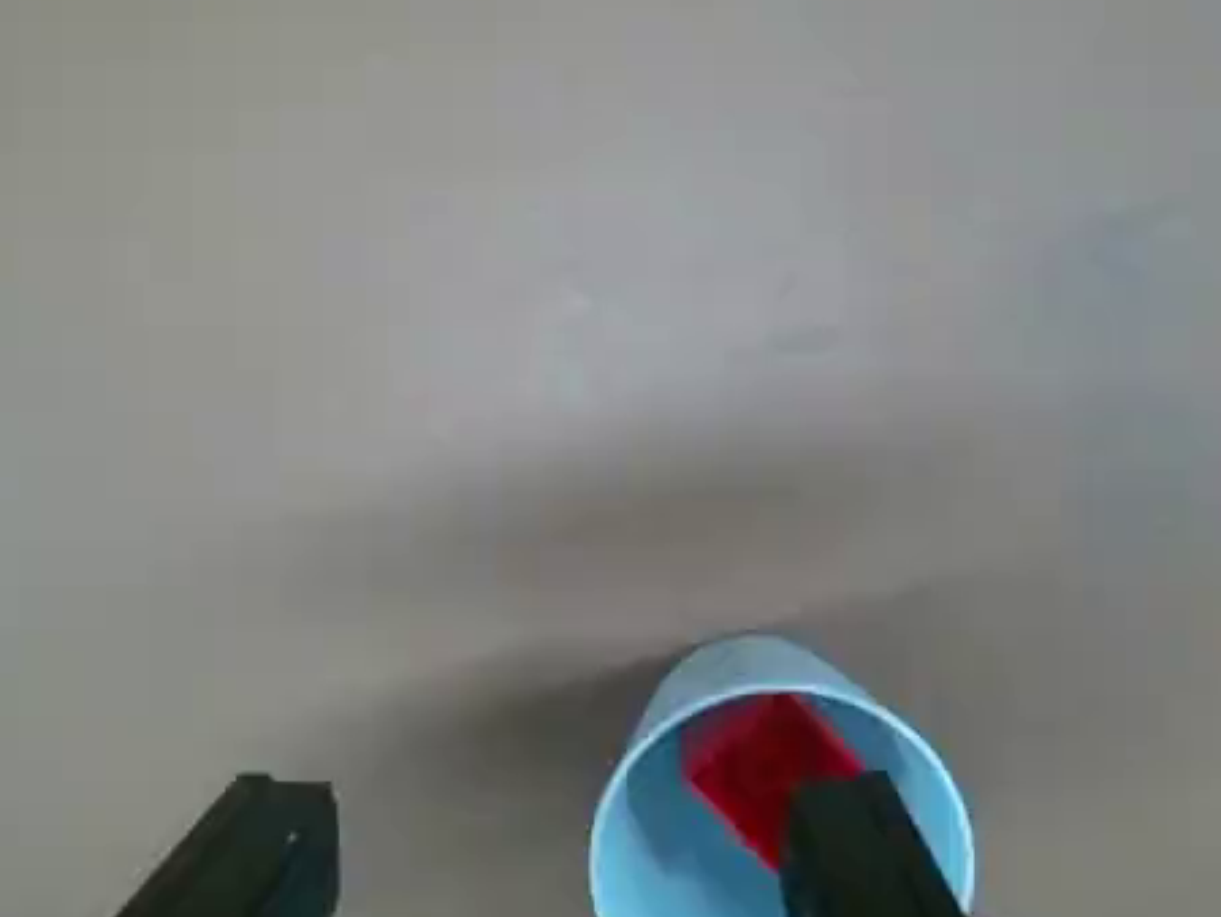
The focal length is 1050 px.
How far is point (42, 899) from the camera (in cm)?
29.8
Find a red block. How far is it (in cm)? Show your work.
Location: (752, 769)
Edge pixels: (716, 816), (824, 716)
Size in the image = √((824 − 716)² + (816 − 716)²) = 147 px
Actual size ≈ 3.2 cm
Distance from the camera = focal length × actual size / size in the image = 1050 × 3.2 / 147 = 22.9 cm
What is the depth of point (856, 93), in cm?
27.6
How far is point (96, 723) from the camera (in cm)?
29.4
